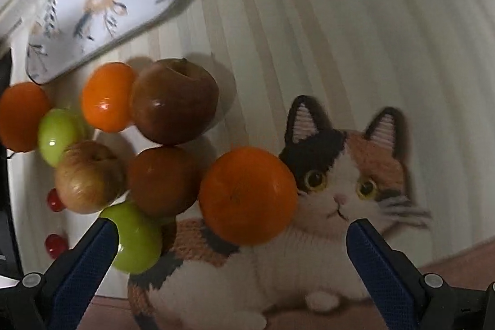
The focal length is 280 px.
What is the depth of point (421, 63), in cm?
17.8
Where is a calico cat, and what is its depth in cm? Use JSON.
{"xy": [219, 287], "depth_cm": 20.9}
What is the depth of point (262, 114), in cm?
21.5
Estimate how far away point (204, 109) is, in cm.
19.0
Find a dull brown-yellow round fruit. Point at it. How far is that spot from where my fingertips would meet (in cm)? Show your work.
Where the fingertips would meet: pixel (233, 218), depth ≈ 12.9 cm
Dull brown-yellow round fruit: pixel (164, 176), depth ≈ 19.1 cm
Forward = object depth − fingertip depth = 19.1 − 12.9 = 6.2 cm
Right of the fingertips ≈ -4.8 cm
Down from the fingertips ≈ -1.2 cm
Straight-line distance = √(forward² + right² + down²) = √(6.2² + (-4.8)² + (-1.2)²) = 7.9 cm
